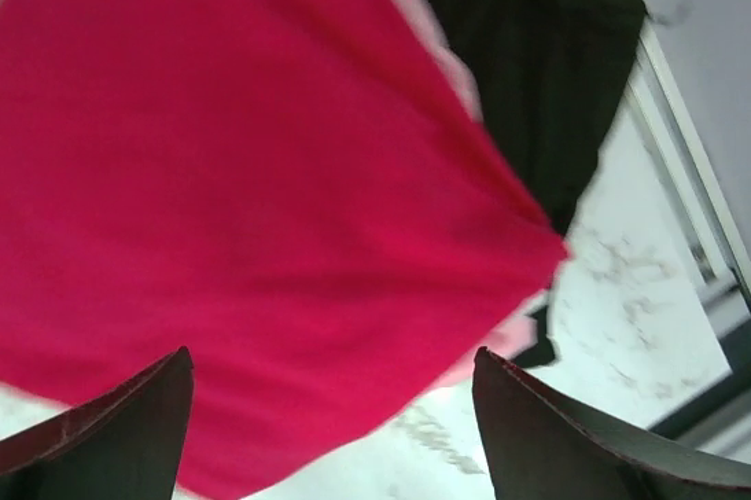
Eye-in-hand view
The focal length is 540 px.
Question: Advance the TCP 20cm along its approach direction: would it remain short of the magenta cloth at (217, 157)? Answer in JSON.
Answer: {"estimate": false}

